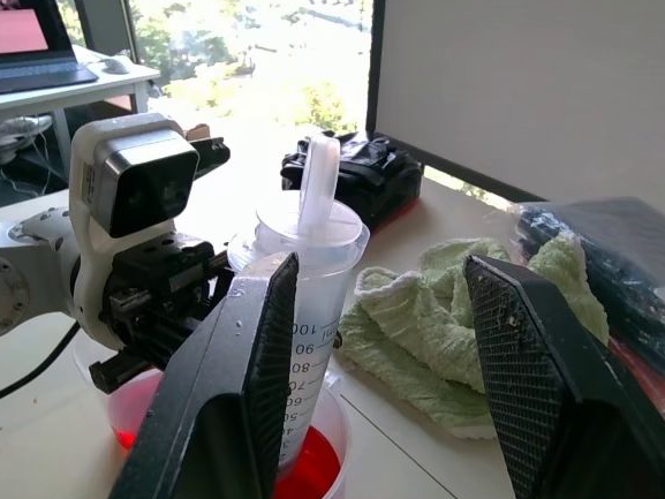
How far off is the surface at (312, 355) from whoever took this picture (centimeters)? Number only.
19.8
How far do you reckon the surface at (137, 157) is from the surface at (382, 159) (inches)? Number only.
17.7
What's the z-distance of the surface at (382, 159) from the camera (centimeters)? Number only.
59.8
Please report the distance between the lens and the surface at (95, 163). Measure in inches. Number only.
7.1
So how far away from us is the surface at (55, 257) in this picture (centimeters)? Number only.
24.0
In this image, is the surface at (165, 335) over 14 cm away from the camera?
yes
